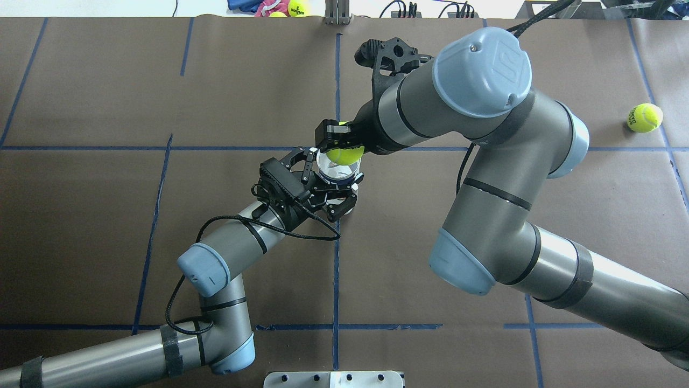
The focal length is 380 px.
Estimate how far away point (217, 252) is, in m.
0.532
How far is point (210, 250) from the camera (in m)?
0.531
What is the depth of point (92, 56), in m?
0.981
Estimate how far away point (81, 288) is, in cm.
77.6
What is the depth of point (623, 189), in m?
0.862
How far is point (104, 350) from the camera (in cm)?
54.2
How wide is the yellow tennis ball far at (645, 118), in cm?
6.7
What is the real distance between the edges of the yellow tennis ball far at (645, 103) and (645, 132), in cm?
6.6
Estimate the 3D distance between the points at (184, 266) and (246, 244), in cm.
8.8
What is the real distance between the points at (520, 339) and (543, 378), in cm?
7.7
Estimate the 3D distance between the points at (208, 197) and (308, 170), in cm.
32.5
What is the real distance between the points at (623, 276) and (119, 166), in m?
0.965
